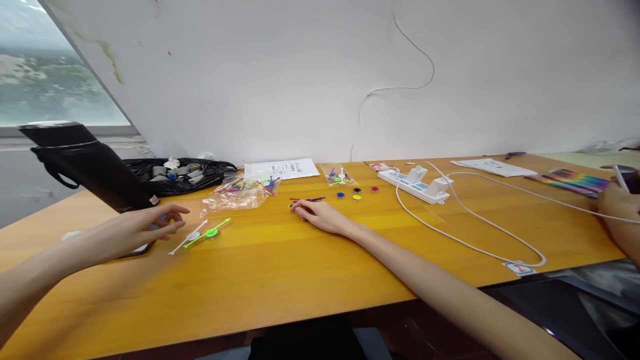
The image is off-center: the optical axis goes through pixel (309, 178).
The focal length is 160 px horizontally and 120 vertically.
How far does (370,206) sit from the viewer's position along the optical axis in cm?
43.5

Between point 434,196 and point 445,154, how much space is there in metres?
0.493

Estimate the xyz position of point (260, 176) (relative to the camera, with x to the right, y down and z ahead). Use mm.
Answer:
(-178, -8, 580)

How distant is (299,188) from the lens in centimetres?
51.6

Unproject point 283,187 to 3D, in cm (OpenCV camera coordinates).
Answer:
(-8.4, 4.2, 52.1)

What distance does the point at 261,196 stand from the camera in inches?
17.67

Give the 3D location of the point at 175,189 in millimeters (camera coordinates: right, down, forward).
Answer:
(-403, 45, 477)

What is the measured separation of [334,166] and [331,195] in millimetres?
196

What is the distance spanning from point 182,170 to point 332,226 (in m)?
0.589

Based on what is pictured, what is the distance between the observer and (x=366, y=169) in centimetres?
65.4

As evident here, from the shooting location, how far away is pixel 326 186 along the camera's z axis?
523 millimetres

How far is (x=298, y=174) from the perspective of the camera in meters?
0.604

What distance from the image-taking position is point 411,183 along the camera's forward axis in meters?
0.518

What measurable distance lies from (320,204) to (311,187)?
0.172 meters

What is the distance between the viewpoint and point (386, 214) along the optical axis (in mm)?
407

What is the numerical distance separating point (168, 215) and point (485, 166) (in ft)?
3.793

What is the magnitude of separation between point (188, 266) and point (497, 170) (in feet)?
3.602

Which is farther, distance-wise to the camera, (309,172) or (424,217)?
(309,172)

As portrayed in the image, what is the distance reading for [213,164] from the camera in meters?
0.591
